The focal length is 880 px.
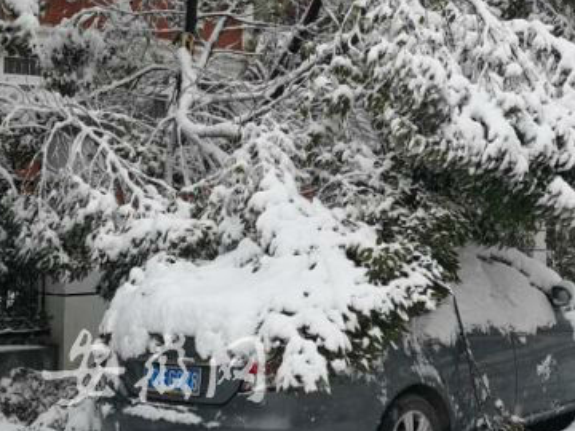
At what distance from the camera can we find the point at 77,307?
28.4 feet

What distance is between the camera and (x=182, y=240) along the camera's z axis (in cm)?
655

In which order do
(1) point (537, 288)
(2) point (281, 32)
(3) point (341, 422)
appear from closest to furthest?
1. (3) point (341, 422)
2. (1) point (537, 288)
3. (2) point (281, 32)

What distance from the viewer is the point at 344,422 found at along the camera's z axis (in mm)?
4890

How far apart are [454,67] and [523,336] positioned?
6.69ft

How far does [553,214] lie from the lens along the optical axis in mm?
5680

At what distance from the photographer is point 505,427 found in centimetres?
583

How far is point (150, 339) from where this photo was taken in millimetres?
5161

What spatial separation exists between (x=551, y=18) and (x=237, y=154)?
11.7ft

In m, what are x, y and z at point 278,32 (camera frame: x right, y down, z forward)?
(-0.10, -2.08, 9.91)

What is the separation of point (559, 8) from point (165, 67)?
422cm

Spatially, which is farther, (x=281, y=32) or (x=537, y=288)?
(x=281, y=32)

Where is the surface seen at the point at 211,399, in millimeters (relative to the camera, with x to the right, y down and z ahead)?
(-402, 985, 4835)

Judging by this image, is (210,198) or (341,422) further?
(210,198)

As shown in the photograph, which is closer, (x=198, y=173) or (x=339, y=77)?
(x=339, y=77)

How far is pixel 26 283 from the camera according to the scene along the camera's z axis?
8.62m

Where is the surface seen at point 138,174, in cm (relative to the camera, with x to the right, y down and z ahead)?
(-126, -35, 752)

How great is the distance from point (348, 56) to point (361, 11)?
35 centimetres

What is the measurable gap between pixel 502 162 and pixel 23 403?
14.3 feet

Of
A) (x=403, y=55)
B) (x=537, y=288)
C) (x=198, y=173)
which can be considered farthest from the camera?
(x=198, y=173)

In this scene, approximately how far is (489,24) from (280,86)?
2.49 meters

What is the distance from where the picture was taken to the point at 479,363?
5912 mm

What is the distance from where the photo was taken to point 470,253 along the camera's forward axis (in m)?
6.67
